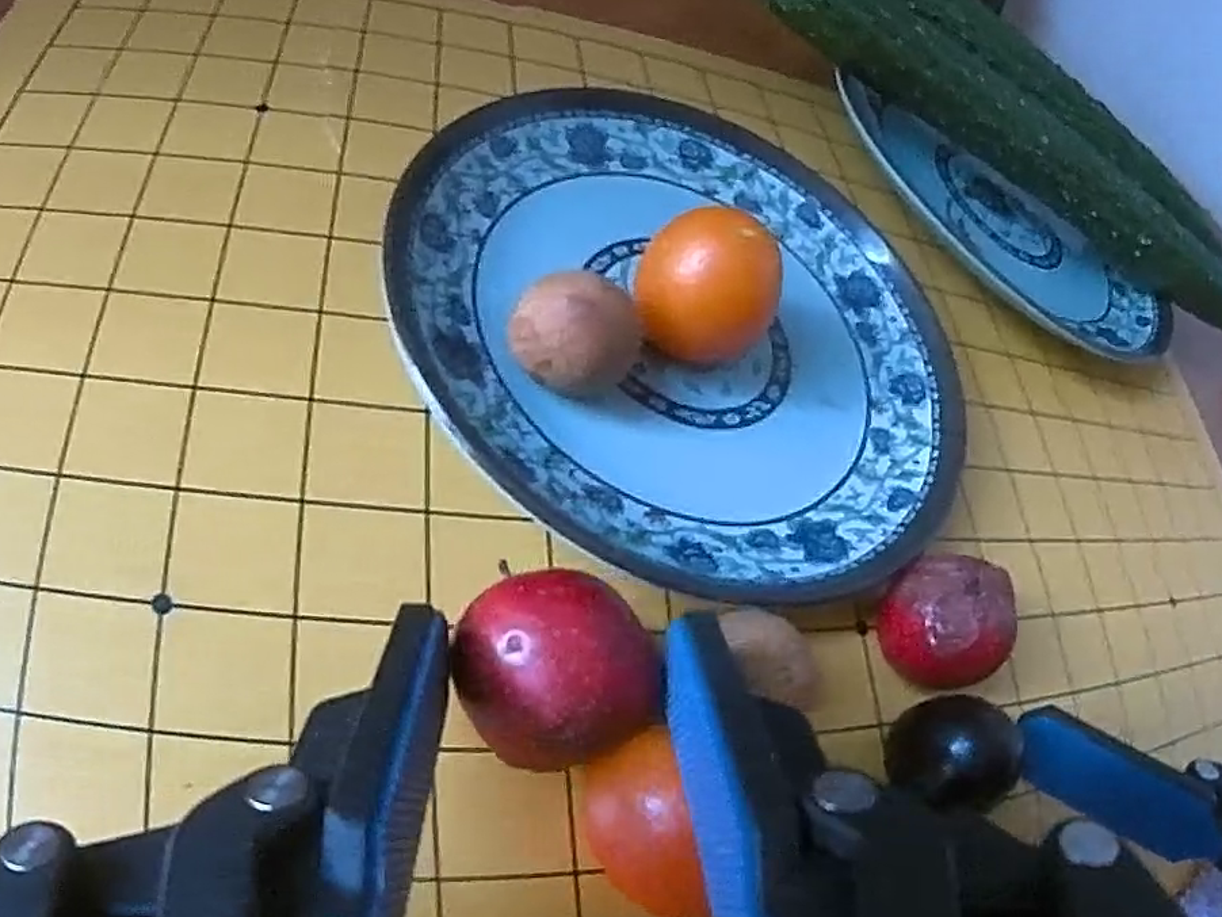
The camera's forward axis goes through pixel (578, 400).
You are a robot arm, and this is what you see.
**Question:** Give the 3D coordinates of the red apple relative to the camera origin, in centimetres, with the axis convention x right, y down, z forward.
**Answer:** (0.1, 3.5, 11.0)

